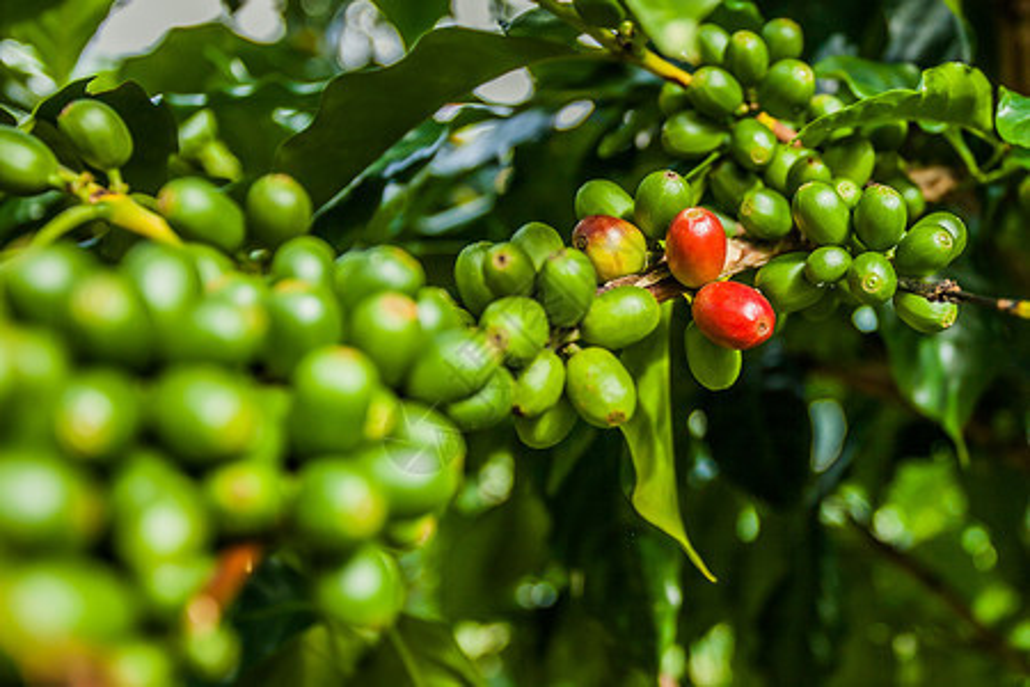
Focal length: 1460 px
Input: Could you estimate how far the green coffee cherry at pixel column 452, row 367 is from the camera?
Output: around 23.0 centimetres
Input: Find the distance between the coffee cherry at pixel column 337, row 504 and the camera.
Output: around 20.2 centimetres
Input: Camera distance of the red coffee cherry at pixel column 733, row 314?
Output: around 27.1 centimetres
